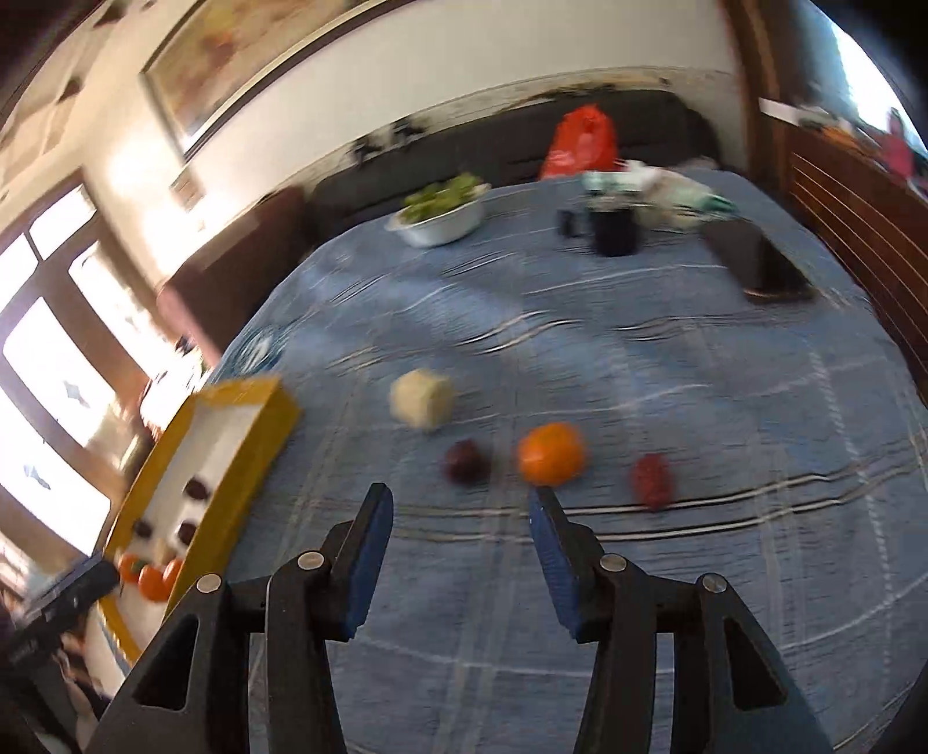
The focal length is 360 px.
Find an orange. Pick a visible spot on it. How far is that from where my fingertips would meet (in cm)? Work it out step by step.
Where the fingertips would meet: pixel (461, 498), depth ~ 12.9 cm
Orange: pixel (552, 456), depth ~ 17.8 cm
Ahead = object depth - fingertip depth = 17.8 - 12.9 = 4.9 cm
Right of the fingertips ~ 4.7 cm
Down from the fingertips ~ -0.7 cm
Straight-line distance = sqrt(ahead**2 + right**2 + down**2) = sqrt(4.9**2 + 4.7**2 + (-0.7)**2) = 6.8 cm
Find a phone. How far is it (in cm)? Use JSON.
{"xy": [736, 252], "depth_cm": 23.8}
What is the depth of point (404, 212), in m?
0.49
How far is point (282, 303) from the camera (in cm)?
55.6
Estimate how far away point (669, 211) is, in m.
0.30
